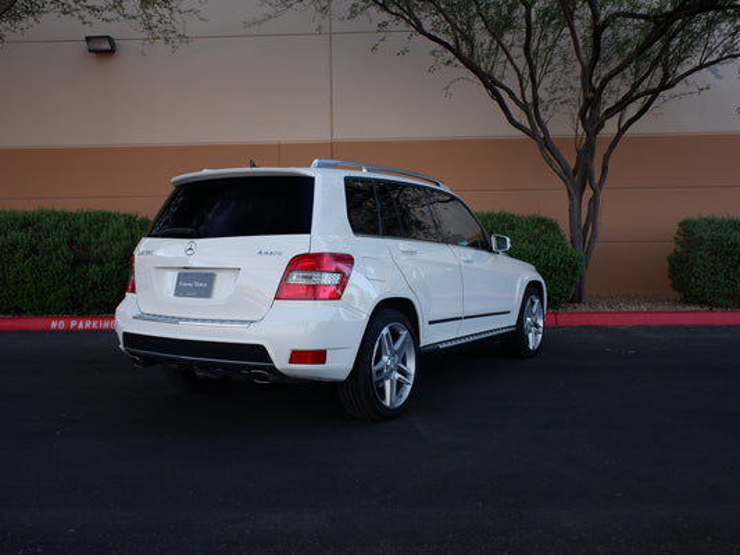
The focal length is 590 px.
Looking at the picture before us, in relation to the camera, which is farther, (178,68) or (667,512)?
(178,68)

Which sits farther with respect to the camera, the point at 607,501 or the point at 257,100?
the point at 257,100

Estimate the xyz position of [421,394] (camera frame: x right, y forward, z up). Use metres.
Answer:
(0.43, 4.90, -0.97)

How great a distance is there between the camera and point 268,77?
1186 cm

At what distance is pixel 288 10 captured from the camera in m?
11.9

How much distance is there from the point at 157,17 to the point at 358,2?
13.5 feet

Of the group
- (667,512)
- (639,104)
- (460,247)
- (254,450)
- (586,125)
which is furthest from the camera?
(639,104)

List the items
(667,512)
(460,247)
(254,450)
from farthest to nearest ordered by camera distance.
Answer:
(460,247)
(254,450)
(667,512)

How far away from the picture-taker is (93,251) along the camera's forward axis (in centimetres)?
861

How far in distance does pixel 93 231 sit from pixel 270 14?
5.84m

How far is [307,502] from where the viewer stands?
9.28ft

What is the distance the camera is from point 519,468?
3277 mm

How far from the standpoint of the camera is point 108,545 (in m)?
2.40

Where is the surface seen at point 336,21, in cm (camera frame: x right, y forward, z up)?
(-67, 1183, 515)

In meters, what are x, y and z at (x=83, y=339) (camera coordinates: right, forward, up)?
(-3.68, 7.52, -0.80)

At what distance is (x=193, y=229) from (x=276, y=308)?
2.88 feet

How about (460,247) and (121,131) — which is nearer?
(460,247)

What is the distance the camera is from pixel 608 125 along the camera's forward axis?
38.7 ft

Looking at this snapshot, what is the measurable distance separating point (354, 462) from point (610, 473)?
1.39 metres

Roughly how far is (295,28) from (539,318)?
27.3ft

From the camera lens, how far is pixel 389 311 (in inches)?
160

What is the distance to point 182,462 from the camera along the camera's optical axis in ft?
11.0

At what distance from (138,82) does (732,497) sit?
40.0 feet
